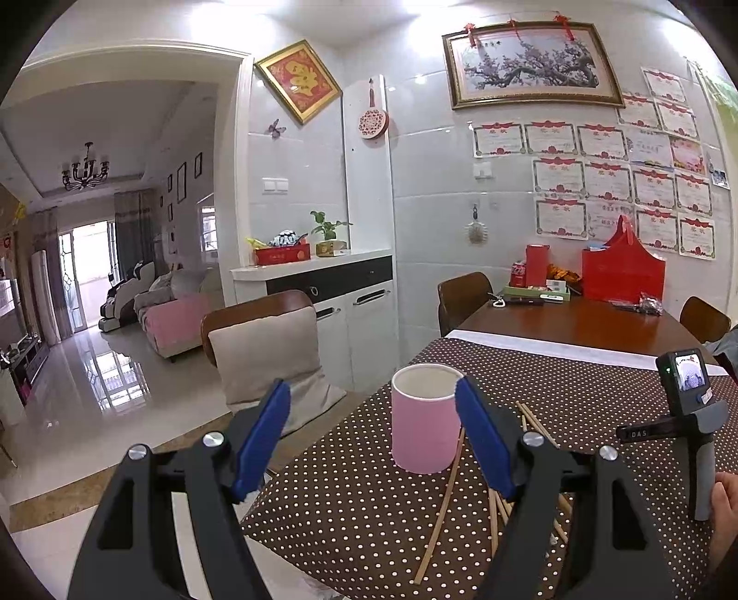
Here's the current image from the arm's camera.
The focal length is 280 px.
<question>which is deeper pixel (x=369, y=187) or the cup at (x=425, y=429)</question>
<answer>Pixel (x=369, y=187)</answer>
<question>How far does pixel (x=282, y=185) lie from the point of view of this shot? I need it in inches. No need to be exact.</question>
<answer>53 in</answer>
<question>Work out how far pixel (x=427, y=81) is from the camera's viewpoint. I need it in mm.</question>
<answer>1208 mm</answer>
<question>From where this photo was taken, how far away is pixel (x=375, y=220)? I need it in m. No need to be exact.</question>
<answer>1.66 m</answer>
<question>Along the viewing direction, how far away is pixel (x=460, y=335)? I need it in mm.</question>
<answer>671 mm</answer>
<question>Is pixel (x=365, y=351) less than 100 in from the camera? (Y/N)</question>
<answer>Y</answer>
